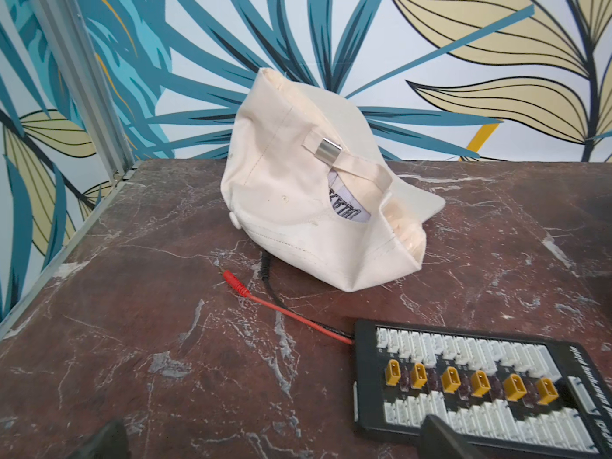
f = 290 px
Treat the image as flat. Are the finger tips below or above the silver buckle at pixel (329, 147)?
Below

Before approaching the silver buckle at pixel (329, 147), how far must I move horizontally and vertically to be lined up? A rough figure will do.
Right by 6 cm and up by 5 cm

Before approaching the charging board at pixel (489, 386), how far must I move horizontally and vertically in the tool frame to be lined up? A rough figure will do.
Right by 13 cm and down by 5 cm

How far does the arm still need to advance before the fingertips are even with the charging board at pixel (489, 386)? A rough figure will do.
6 cm

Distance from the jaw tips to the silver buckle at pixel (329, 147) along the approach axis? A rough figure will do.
24 cm

